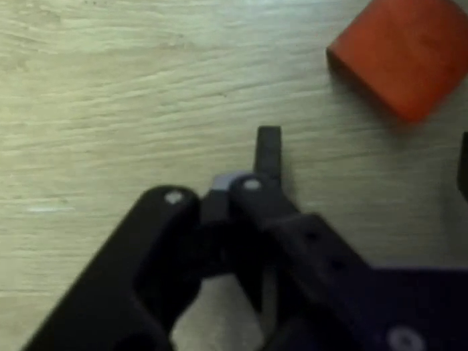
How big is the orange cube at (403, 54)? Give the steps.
Real span ≈ 3.9 cm
Endpoints: (368, 91), (453, 3)
Apparent span = √((453 − 368)² + (91 − 3)²) = 122 px
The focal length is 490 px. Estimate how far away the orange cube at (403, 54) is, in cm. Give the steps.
Depth = focal length × real span ÷ apparent span = 490 × 3.9 ÷ 122 = 15.7 cm
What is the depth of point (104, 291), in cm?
8.6
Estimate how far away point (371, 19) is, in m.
0.162
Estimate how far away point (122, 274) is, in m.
0.090
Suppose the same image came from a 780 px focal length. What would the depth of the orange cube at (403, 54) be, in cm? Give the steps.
Depth = focal length × real span ÷ apparent span = 780 × 3.9 ÷ 122 = 24.9 cm
